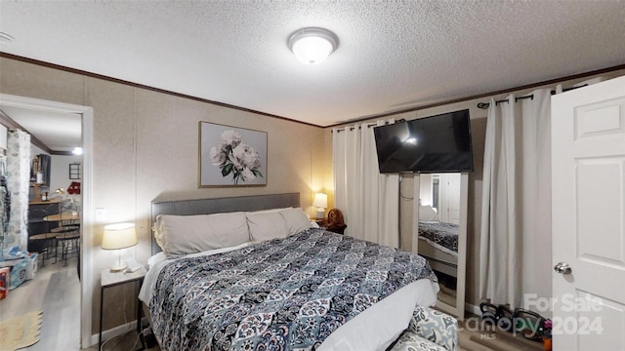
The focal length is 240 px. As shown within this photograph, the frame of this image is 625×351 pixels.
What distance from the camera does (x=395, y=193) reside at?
334 cm

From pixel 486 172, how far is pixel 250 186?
2830 mm

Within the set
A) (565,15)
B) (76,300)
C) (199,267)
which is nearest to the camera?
(565,15)

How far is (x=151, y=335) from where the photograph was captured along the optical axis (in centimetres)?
225

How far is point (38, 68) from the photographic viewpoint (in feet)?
6.55

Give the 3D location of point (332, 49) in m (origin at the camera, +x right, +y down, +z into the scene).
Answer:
(0.14, -0.88, 1.71)

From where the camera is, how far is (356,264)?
2.03 meters

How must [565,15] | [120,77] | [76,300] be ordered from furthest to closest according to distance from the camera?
[76,300], [120,77], [565,15]

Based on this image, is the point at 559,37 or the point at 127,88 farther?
the point at 127,88

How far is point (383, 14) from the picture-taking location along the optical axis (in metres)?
1.38

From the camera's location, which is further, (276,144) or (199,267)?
(276,144)

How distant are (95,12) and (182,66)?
690 millimetres

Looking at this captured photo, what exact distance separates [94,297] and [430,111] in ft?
13.5

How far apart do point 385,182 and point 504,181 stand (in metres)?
1.34

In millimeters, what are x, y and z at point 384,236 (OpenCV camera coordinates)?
(1019, 866, 3475)

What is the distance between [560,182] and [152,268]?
3205 mm

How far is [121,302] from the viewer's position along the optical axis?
2379 mm

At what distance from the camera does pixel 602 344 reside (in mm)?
1463

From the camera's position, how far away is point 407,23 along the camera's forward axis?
4.81 ft

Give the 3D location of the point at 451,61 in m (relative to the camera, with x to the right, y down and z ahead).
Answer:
(1.12, -0.91, 1.96)

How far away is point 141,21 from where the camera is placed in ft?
4.77

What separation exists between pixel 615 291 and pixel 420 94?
6.94 ft
